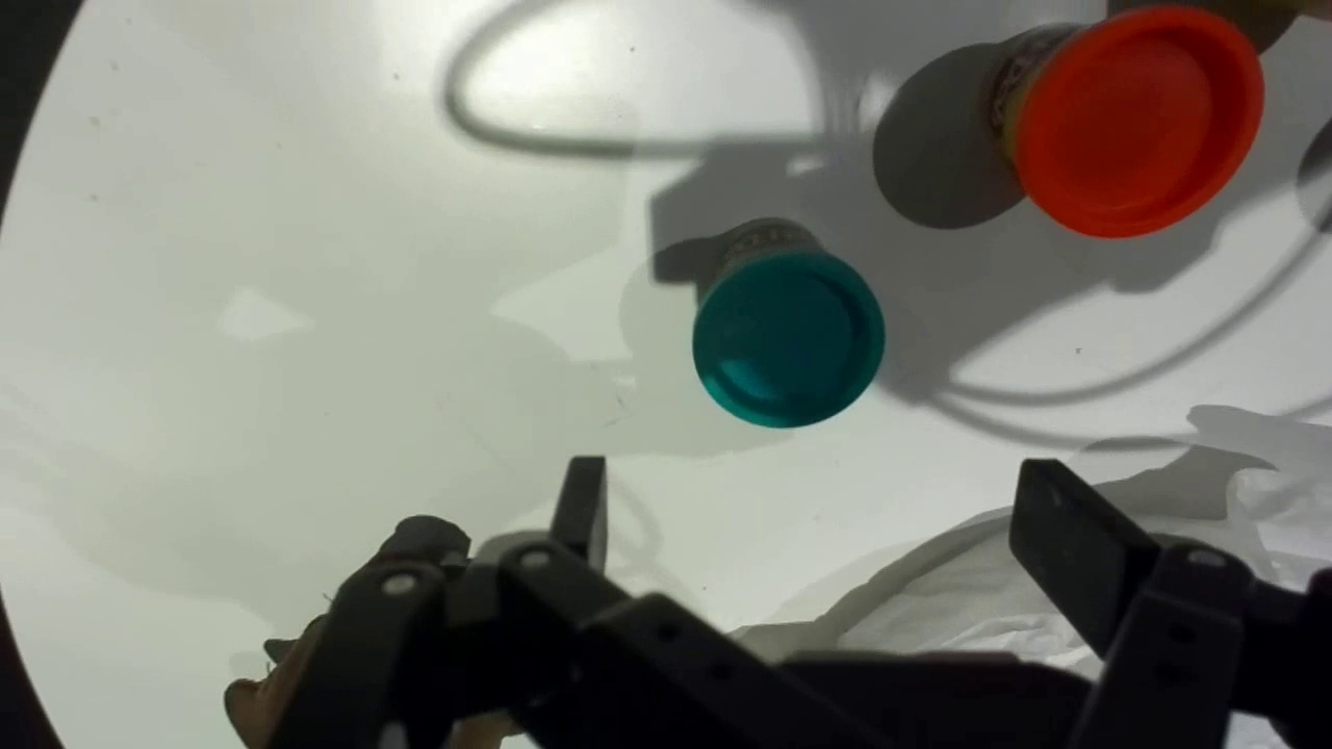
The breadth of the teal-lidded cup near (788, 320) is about 5.2 cm.
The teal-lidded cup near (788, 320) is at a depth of 20.5 cm.
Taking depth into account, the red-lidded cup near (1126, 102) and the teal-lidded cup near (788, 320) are 9.2 cm apart.
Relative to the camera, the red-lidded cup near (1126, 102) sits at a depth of 17.6 cm.
